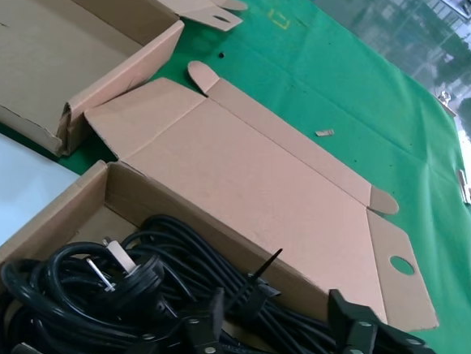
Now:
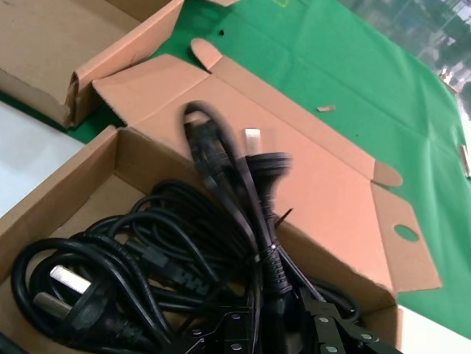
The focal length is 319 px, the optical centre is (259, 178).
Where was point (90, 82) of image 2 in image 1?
[83, 112]
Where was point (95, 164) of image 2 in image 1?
[84, 199]
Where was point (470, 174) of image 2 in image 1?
[468, 201]
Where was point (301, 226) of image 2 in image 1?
[294, 264]
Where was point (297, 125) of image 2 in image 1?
[294, 151]
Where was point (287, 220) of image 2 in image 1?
[279, 258]
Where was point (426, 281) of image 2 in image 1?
[423, 318]
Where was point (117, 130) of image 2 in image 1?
[107, 164]
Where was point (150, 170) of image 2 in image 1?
[141, 203]
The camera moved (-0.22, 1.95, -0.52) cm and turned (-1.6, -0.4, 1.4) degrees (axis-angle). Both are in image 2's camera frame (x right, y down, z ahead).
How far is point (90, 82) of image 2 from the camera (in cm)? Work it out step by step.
Same point in image 1: (83, 112)
Lens distortion: small
Corrected for the turn = (83, 112) rotated by (1.6, 0.4, -1.4) degrees = (83, 107)
Parallax in y = 107 - 82 = 25 px
Pixels from centre = 107 - 178 = -71 px
Depth = (focal length * move down - pixels from centre * move ahead) / parallax = (319 * 1.95 - (-71) * (-0.52)) / 25 = (622.05 - 36.92) / 25 = 585.13 / 25 = 23.4 cm
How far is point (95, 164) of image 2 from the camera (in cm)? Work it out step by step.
Same point in image 1: (84, 199)
Lens distortion: small
Corrected for the turn = (84, 199) rotated by (1.6, 0.4, -1.4) degrees = (88, 194)
Parallax in y = 194 - 164 = 30 px
Pixels from centre = 194 - 178 = 16 px
Depth = (focal length * move down - pixels from centre * move ahead) / parallax = (319 * 1.95 - 16 * (-0.52)) / 30 = (622.05 - (-8.32)) / 30 = 630.37 / 30 = 21.0 cm
